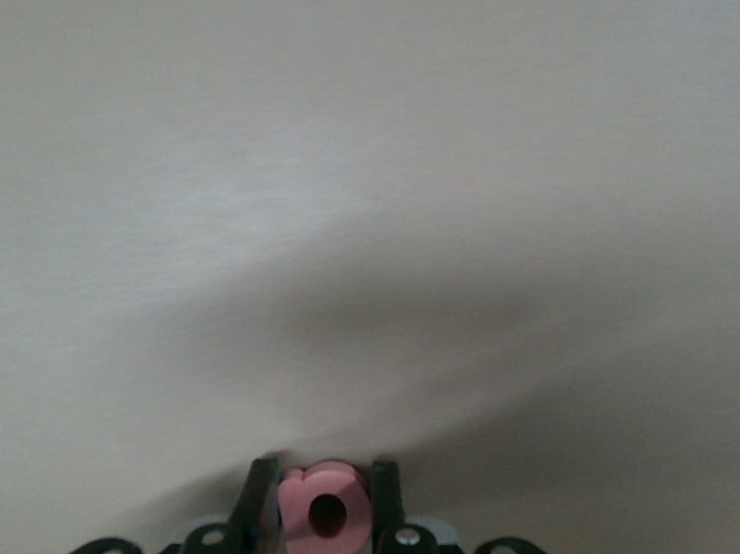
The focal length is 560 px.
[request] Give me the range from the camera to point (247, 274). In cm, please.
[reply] 16.2 cm
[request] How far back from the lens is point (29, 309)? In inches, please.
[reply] 6.3 in
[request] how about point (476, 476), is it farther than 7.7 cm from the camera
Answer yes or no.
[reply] yes
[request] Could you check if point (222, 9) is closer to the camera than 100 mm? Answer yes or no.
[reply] no
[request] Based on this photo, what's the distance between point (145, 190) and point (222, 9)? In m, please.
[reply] 0.057 m
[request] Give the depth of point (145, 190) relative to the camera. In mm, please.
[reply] 161 mm
